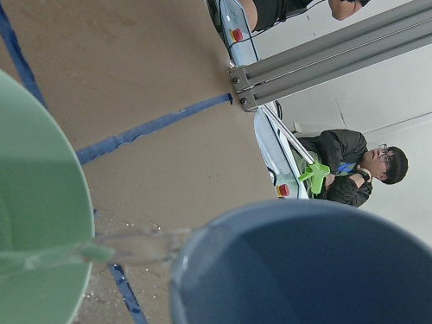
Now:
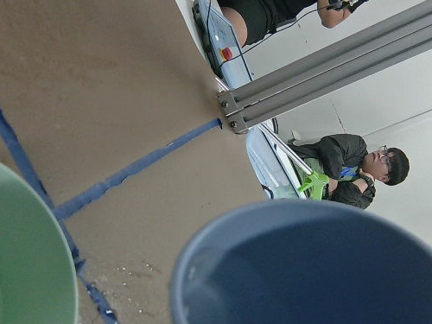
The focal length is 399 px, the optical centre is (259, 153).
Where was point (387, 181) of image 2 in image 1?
[385, 179]
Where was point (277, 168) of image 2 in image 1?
[280, 155]
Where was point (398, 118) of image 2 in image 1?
[400, 118]
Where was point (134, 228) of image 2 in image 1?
[144, 187]
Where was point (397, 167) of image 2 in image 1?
[396, 166]
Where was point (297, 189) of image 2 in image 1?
[298, 178]
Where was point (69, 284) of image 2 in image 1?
[86, 222]
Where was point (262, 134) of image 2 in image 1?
[266, 119]
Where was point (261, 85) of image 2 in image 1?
[273, 64]
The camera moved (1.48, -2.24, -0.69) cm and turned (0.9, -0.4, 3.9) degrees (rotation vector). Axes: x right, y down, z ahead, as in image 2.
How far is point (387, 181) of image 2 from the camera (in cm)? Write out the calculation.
In image 1: (385, 179)
Lens distortion: small
With the camera's turn undone = (385, 179) rotated by (-0.9, 0.4, -3.9) degrees = (390, 177)
Disparity in y = 177 - 181 = -4 px, too small to triangulate
Depth ≈ 228.5 cm
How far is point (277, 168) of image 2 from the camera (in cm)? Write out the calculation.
In image 1: (280, 155)
Lens distortion: small
With the camera's turn undone = (280, 155) rotated by (-0.9, 0.4, -3.9) degrees = (283, 160)
Disparity in y = 160 - 168 = -8 px, too small to triangulate
Depth ≈ 106.6 cm
